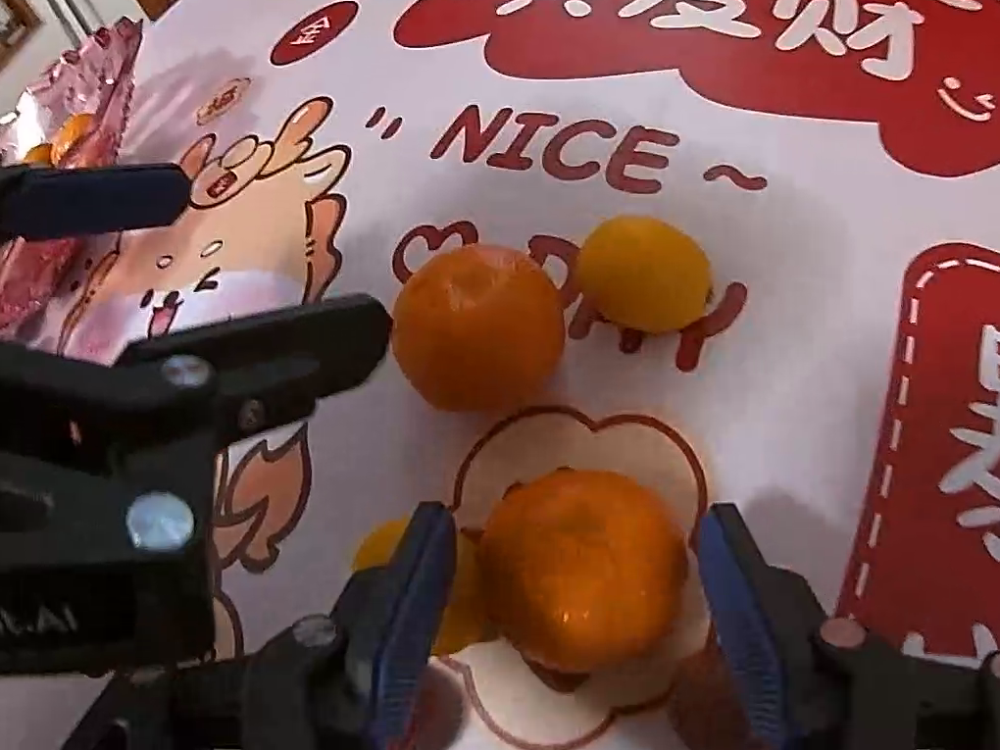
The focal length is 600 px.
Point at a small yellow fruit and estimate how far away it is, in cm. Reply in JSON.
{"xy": [462, 616], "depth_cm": 12.0}
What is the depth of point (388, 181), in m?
0.217
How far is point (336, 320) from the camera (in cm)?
9.9
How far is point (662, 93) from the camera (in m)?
0.215
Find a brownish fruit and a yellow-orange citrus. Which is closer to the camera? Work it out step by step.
Brownish fruit: at (708, 706), depth ≈ 10.8 cm
Yellow-orange citrus: at (644, 272), depth ≈ 15.1 cm
Compare the depths: 10.8 < 15.1
Closer: brownish fruit
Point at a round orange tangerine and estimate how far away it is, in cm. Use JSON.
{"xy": [582, 574], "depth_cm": 11.0}
